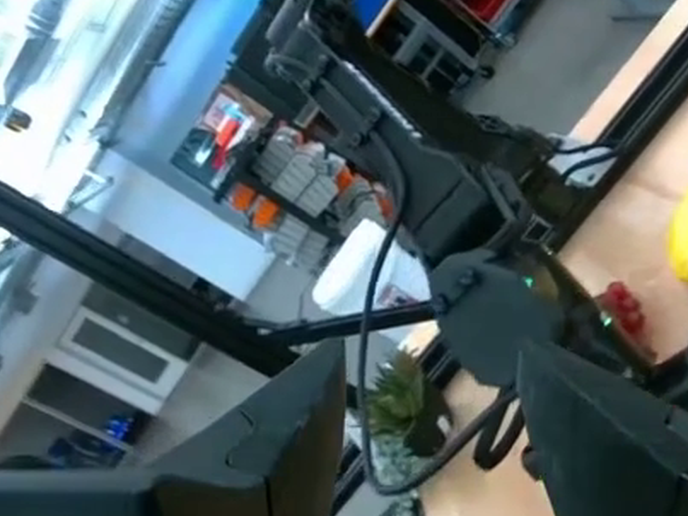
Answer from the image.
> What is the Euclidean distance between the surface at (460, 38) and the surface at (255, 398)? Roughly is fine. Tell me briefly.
Between the surface at (460, 38) and the surface at (255, 398), the distance is 447 cm.
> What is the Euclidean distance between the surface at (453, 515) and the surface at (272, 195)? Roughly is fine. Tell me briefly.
Between the surface at (453, 515) and the surface at (272, 195), the distance is 220 cm.
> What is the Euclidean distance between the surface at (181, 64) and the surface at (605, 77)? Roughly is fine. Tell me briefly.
Between the surface at (181, 64) and the surface at (605, 77), the distance is 352 cm.
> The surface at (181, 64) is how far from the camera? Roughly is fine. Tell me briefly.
Along the camera's viewing axis, the surface at (181, 64) is 479 cm out.
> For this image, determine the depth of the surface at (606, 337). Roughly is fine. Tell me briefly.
The camera is separated from the surface at (606, 337) by 33 cm.
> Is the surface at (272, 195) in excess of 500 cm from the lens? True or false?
false
